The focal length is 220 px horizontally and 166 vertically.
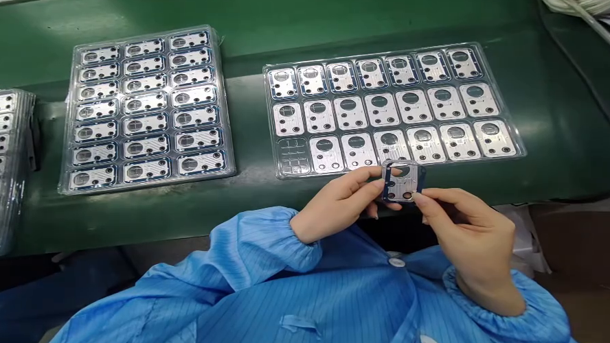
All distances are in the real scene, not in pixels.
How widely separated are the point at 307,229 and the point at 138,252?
1.230 m

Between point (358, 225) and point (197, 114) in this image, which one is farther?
point (358, 225)

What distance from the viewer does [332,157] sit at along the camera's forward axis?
29.5 centimetres

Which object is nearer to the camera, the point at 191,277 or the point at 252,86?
the point at 191,277

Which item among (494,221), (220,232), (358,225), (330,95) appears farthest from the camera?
(358,225)

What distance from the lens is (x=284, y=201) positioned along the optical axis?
11.61 inches

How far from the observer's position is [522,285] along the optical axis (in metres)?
0.259

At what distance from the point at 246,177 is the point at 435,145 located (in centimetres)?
26.1

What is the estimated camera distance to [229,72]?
324 millimetres

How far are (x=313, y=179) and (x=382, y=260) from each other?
179mm

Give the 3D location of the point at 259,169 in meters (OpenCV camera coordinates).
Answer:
(-0.063, -0.004, 0.300)

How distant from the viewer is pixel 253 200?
0.298m

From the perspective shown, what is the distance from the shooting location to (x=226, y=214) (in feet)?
0.979

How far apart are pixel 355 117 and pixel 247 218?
22.3cm

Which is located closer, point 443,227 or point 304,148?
point 443,227

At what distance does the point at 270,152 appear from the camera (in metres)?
0.297

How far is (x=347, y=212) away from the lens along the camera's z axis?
22.1cm

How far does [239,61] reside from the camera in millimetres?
334

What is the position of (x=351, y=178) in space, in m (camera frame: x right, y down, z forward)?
(0.050, 0.009, 0.239)

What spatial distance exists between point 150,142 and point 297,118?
0.210 meters

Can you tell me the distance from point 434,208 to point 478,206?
36 mm

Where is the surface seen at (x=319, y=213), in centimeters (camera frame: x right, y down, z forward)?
(1.4, 5.3, 22.3)

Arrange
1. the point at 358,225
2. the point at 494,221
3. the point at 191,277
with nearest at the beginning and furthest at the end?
the point at 494,221, the point at 191,277, the point at 358,225
